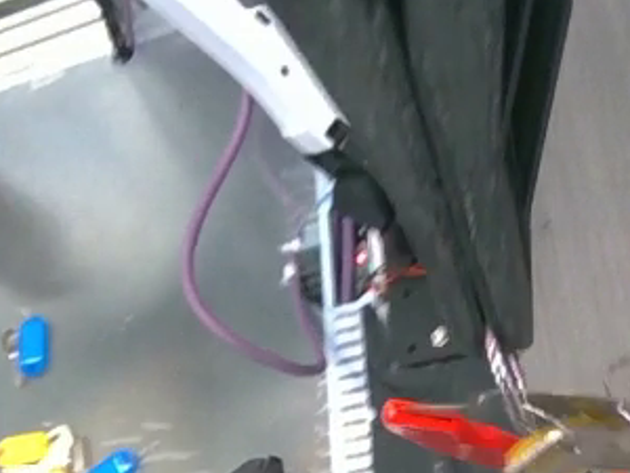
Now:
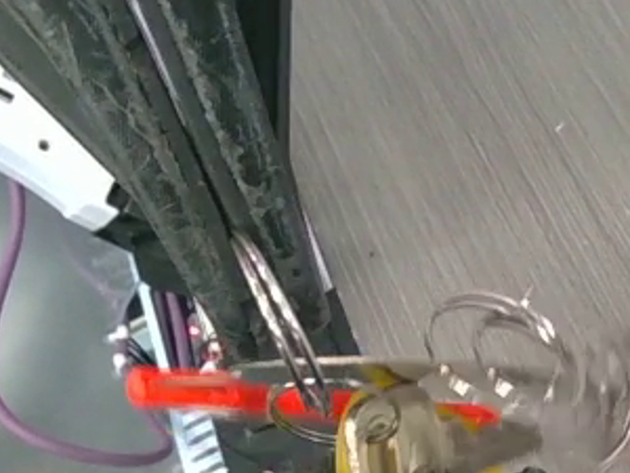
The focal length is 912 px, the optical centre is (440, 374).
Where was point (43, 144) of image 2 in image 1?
[284, 69]
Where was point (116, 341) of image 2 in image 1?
[289, 252]
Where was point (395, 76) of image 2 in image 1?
[605, 59]
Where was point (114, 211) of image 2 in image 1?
[329, 144]
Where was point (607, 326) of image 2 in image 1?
out of view
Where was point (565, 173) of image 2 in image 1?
out of view
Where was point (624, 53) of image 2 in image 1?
out of view
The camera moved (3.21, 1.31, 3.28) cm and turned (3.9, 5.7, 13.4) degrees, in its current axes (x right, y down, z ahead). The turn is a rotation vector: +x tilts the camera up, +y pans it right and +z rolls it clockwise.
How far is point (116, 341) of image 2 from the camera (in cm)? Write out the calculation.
In image 1: (289, 252)
Lens distortion: small
With the camera's turn undone = (289, 252) rotated by (-3.9, -5.7, -13.4) degrees = (178, 362)
Shift in x = 178 - 116 = 62 px
Pixels from centre = 178 - 440 = -262 px
Depth = (focal length * move right - pixels from centre * move ahead) / shift = (912 * 3.21 - (-262) * 3.28) / 62 = (2927.52 - (-859.36)) / 62 = 3786.88 / 62 = 61.1 cm
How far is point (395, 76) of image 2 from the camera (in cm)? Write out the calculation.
In image 1: (605, 59)
Lens distortion: small
With the camera's turn undone = (605, 59) rotated by (-3.9, -5.7, -13.4) degrees = (443, 111)
Shift in x = 443 - 395 = 48 px
Pixels from centre = 443 - 440 = 3 px
Depth = (focal length * move right - pixels from centre * move ahead) / shift = (912 * 3.21 - 3 * 3.28) / 48 = (2927.52 - 9.84) / 48 = 2917.68 / 48 = 60.8 cm
